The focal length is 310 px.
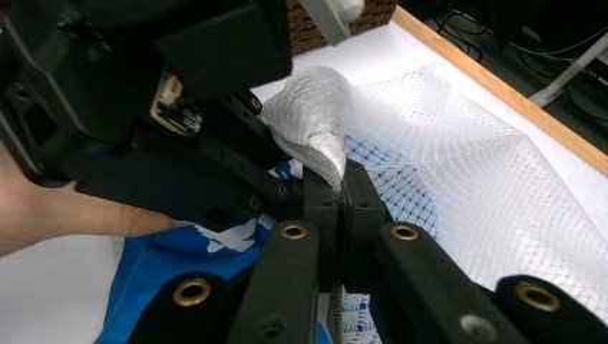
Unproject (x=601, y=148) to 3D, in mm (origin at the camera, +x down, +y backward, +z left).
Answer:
(-99, -1312, -1262)

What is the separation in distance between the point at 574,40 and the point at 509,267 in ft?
5.773

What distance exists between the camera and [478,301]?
6.2cm

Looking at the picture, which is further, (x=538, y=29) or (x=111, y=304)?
(x=538, y=29)

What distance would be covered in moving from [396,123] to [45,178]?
0.263m

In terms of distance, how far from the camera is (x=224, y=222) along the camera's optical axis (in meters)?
0.113

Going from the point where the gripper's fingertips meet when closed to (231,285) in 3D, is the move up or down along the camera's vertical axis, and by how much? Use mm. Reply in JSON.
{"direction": "down", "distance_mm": 21}

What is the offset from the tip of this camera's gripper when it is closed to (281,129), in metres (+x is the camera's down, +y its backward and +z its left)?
(-0.025, -0.028, 0.019)

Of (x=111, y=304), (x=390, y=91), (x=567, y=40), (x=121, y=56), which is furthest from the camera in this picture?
(x=567, y=40)

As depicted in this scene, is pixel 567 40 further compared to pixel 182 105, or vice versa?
pixel 567 40

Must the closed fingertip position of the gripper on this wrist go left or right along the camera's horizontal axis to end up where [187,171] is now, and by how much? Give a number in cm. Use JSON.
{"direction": "left", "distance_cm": 3.7}

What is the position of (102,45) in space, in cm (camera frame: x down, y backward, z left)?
(-2.6, -6.2, 4.1)

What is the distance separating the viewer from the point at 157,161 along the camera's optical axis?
0.231 ft

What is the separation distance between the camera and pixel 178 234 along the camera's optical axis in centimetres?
20.8

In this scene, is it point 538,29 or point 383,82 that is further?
point 538,29

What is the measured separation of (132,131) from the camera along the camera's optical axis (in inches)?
2.64

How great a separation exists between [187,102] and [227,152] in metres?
0.033

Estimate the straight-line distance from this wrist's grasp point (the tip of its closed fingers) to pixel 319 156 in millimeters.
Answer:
14

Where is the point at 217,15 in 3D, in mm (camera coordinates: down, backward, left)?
(-28, -55, 15)

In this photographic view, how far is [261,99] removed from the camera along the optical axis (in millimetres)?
287

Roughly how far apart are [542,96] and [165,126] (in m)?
1.719

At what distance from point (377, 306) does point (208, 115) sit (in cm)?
9.3

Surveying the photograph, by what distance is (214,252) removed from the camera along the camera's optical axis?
0.208m

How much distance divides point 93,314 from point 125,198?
153mm

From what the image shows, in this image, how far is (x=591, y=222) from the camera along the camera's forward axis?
25.7 centimetres

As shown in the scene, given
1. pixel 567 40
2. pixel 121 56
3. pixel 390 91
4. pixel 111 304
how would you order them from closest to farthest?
pixel 121 56 → pixel 111 304 → pixel 390 91 → pixel 567 40

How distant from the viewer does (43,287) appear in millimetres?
185
